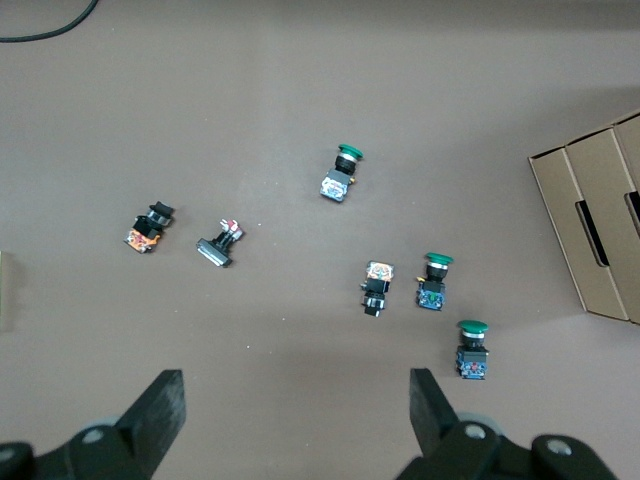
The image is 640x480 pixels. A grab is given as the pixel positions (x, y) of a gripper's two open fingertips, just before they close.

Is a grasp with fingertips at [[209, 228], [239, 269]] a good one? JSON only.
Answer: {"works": true}

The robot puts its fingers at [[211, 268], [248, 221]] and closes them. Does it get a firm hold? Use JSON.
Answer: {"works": true}

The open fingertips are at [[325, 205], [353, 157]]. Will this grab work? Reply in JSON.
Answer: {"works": false, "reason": "finger_hits_object"}

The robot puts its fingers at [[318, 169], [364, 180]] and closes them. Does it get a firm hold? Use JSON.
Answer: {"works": true}

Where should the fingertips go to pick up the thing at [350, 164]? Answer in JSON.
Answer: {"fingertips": [[324, 167], [361, 182]]}

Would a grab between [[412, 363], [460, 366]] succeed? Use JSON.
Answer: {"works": false, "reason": "finger_hits_object"}

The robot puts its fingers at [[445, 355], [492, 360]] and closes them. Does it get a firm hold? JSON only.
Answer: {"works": true}

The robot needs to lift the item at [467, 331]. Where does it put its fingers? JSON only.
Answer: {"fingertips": [[449, 347], [490, 348]]}

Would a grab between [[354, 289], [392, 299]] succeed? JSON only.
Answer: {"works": true}

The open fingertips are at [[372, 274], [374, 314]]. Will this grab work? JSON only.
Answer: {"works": false, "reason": "finger_hits_object"}

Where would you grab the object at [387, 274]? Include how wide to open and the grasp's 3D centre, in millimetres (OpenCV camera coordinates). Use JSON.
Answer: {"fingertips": [[356, 284], [393, 292]], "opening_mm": 55, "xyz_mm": [77, 68, 566]}

